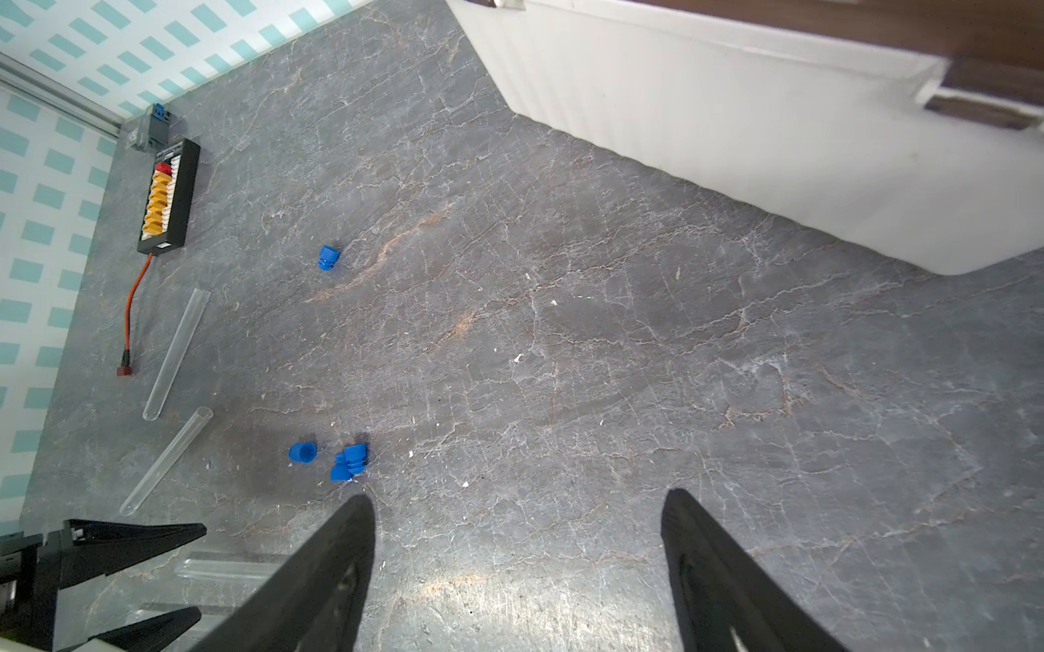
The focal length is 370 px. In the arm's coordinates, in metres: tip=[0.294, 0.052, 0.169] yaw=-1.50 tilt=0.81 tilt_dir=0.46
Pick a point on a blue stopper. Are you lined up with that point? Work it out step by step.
Blue stopper: pixel (328, 254)
Going straight down, the gripper lands at: (603, 465)
Offset right in the picture ≈ -0.256 m
Offset up in the picture ≈ 0.172 m
Picture right, in the arm's axes = (cos(yaw), sin(yaw)) = (cos(-1.50), sin(-1.50)) = (0.071, -0.997)
Picture up, in the arm's axes = (-sin(yaw), cos(yaw)) = (0.997, 0.071)
Move = offset right × picture right + offset up × picture up = -0.256 × (0.071, -0.997) + 0.172 × (0.997, 0.071) = (0.153, 0.267) m
Target = tip + move = (0.294, 0.052) + (0.153, 0.267) = (0.447, 0.319) m
Distance to move = √(0.153² + 0.267²) = 0.308 m
Lined up (within 0.02 m)? 0.308 ≥ 0.02, so no
